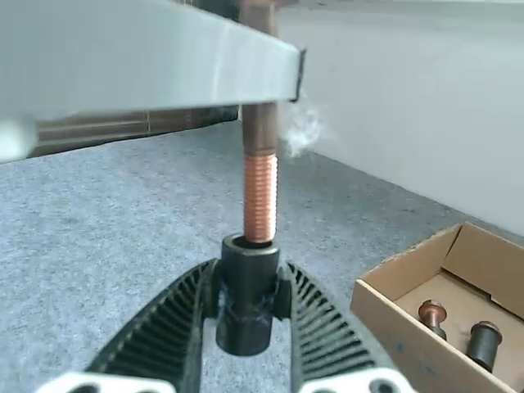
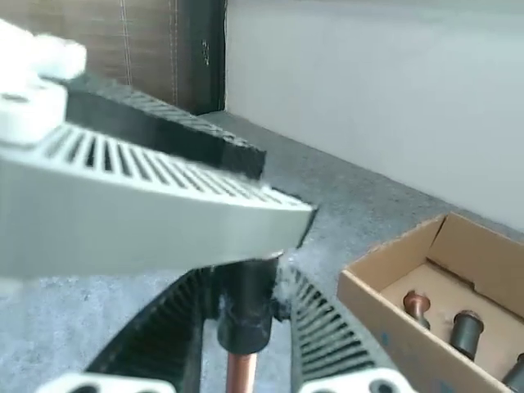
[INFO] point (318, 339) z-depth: 86 mm
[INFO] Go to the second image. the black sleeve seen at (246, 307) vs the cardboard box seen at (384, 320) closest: the black sleeve
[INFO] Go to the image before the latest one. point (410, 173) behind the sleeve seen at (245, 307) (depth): 420 mm
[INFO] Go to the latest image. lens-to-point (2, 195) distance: 55 mm
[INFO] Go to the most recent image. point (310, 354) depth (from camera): 82 mm
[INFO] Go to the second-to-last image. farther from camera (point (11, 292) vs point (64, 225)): point (64, 225)
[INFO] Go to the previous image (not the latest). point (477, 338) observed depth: 266 mm
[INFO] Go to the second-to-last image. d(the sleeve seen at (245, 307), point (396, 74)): 479 mm
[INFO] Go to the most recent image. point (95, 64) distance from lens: 607 mm
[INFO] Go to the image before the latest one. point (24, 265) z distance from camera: 342 mm
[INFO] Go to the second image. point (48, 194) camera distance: 58 mm
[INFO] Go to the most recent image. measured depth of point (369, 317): 254 mm
